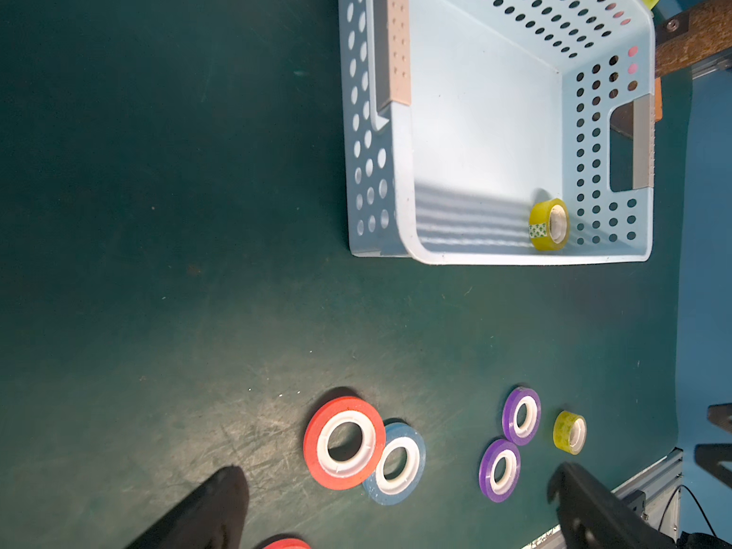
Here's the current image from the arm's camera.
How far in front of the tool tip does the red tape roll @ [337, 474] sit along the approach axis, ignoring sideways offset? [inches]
about 2.7 in
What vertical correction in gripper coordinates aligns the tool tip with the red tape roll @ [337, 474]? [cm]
down 11.0 cm
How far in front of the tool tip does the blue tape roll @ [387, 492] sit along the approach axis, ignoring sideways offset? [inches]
about 3.1 in
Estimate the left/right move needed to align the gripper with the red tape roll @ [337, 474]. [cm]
left 4.3 cm
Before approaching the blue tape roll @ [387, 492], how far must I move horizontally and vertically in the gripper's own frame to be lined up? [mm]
left 11 mm and down 146 mm
